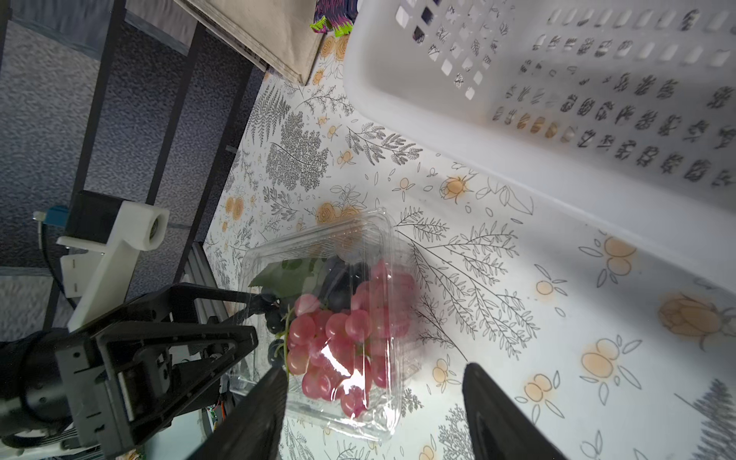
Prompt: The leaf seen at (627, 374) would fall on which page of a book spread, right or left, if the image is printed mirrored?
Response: Left

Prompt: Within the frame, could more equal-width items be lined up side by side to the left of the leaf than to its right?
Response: Yes

